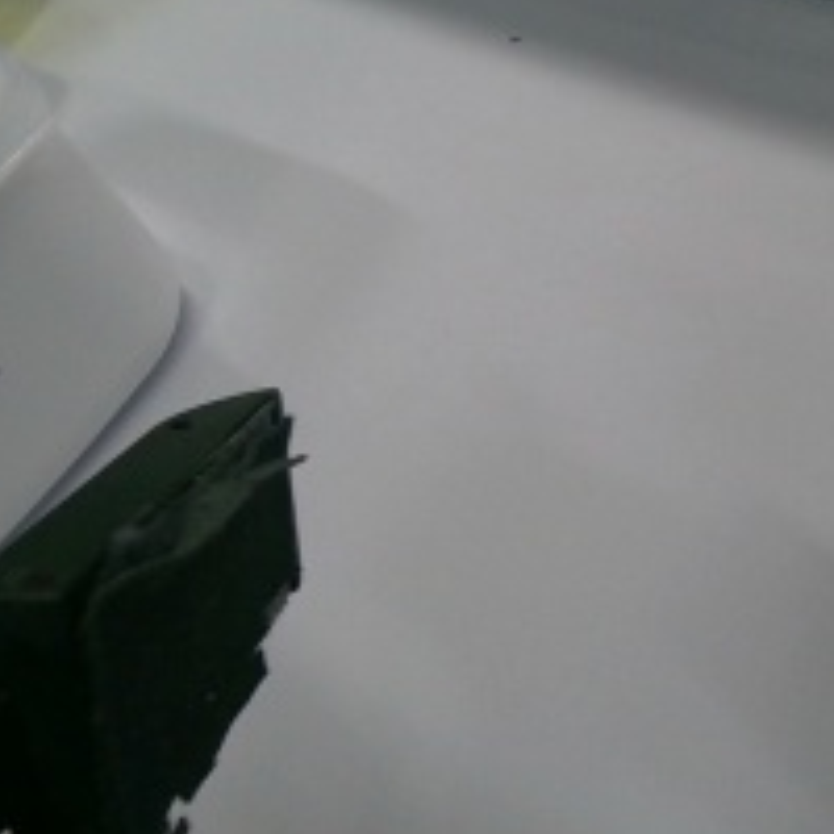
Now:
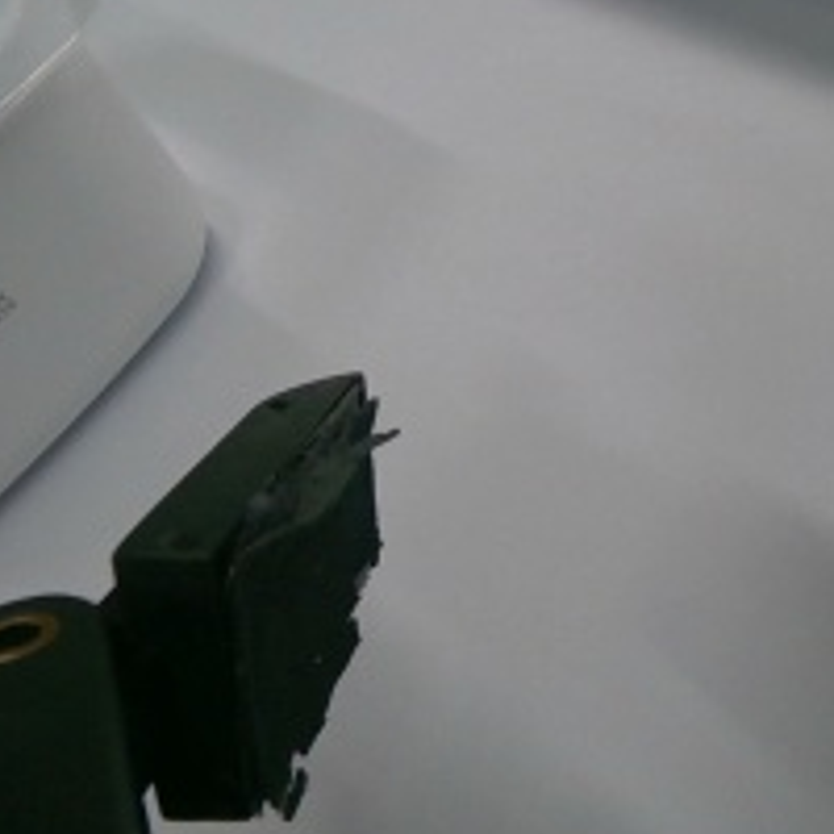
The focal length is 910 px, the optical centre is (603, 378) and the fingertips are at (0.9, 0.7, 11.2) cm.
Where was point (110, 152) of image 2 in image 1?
[85, 224]
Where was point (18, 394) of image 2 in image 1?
[5, 455]
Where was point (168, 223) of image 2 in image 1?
[143, 287]
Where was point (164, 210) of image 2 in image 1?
[139, 276]
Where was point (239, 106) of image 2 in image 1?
[212, 174]
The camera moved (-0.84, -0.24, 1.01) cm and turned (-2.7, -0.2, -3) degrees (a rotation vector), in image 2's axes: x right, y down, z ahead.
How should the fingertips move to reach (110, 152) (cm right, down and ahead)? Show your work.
Match in image 1: (85, 224)
Lens distortion: small
With the camera's turn undone = (85, 224) rotated by (2.7, 0.2, 3) degrees = (94, 153)
Disparity in x = 94 − 110 = -16 px
Pixels from centre = 94 − 603 = -509 px
Depth = (focal length × move right − pixels from centre × move ahead) / disparity = (910 × (-0.84) − (-509) × 1.01) / (-16) = (-764.4 − (-514.09)) / (-16) = -250.31 / (-16) = 15.6 cm
Right of the camera = (x − centre x) × depth / focal length = (110 − 603) × 15.6 / 910 = -8.5 cm
Down from the camera = (y − centre y) × depth / focal length = (152 − 378) × 15.6 / 910 = -3.9 cm
From the fingertips = (right, down, depth) − fingertips = (-8.5, -3.9, 15.6) − (0.9, 0.7, 11.2) = (-9.4, -4.6, 4.4) cm
If I closed now, would that point be between the fingertips? no
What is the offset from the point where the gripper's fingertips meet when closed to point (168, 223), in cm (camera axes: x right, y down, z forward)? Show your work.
Match in image 1: (143, 287)
Lens distortion: small, but the point shifts too little to triangulate reliably
Depth ≈ 17.5 cm
Right of the camera = (x − centre x) × depth / focal length = (168 − 603) × 17.5 / 910 = -8.4 cm
Down from the camera = (y − centre y) × depth / focal length = (223 − 378) × 17.5 / 910 = -3.0 cm
From the fingertips = (right, down, depth) − fingertips = (-8.4, -3.0, 17.5) − (0.9, 0.7, 11.2) = (-9.3, -3.7, 6.3) cm
If I closed now, would that point be between the fingertips? no
